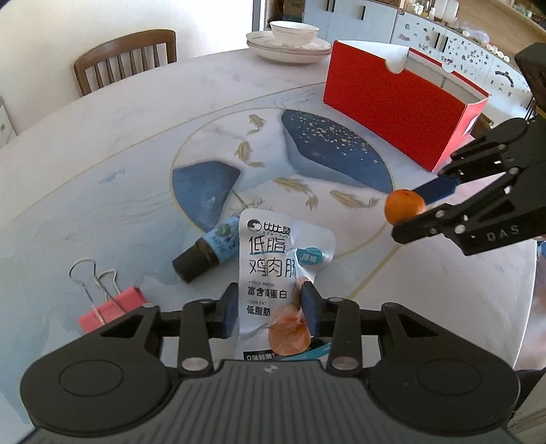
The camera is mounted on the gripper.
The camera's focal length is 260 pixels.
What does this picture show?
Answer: It shows my black gripper at a small packet on a table, with another robot arm on the right and an open red box and white dishes further back.
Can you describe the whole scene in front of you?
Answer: My black gripper is over a light table with a large round design in blue and beige, close to a small packet and a dark-ended cylinder. A pinkish-red binder clip lies to the left, and another black robot arm reaches in from the right near a small orange object. Further back are an open red box, a white bowl on stacked plates and a wooden chair.
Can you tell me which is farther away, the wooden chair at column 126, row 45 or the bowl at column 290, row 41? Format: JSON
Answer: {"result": "wooden chair"}
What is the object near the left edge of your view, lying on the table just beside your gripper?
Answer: It is a pinkish-red binder clip with metal wire handles.
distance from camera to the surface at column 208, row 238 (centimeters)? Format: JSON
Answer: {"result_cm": 17.7}
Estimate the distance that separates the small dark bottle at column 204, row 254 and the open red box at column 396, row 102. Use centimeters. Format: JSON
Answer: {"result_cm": 29.4}
